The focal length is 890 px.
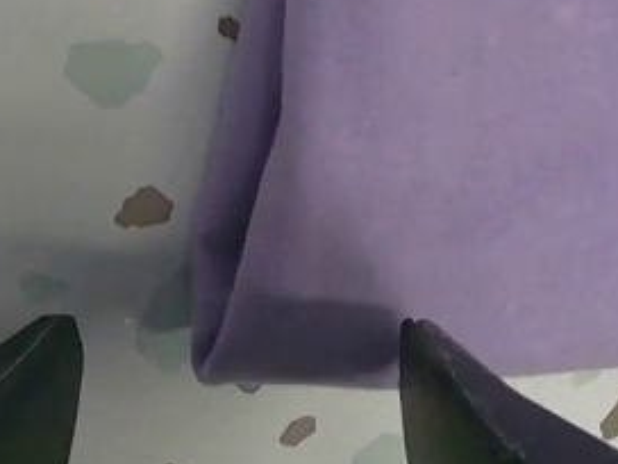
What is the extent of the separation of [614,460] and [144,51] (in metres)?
0.093

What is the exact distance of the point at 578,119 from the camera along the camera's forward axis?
18.9 centimetres

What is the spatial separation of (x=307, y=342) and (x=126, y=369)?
0.110 feet

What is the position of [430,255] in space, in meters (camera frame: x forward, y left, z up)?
(0.178, -0.024, -0.005)

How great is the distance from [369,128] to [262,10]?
30 millimetres

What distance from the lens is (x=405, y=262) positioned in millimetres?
174

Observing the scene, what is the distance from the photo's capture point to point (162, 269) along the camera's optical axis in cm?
15.8

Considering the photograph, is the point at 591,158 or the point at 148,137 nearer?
the point at 148,137

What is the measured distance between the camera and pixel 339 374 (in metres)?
0.171

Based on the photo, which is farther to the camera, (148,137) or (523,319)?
(523,319)

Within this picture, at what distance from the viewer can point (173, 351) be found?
0.543 ft

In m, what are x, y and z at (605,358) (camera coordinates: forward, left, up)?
(0.222, -0.073, -0.031)

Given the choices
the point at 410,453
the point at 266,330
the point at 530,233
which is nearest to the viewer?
the point at 410,453

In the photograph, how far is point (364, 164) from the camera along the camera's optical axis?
0.162 m

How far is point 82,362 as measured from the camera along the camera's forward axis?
0.153m

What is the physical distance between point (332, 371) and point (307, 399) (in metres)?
0.019

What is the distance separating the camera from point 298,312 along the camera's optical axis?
16.1 cm

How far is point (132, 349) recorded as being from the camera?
161 millimetres

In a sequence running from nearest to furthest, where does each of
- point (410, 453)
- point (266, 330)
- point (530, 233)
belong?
point (410, 453) < point (266, 330) < point (530, 233)

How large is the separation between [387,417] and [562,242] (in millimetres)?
55

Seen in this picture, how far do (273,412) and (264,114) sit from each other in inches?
2.57

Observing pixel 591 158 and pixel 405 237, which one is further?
pixel 591 158

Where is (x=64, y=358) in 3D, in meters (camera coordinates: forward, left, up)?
(0.134, 0.037, -0.019)
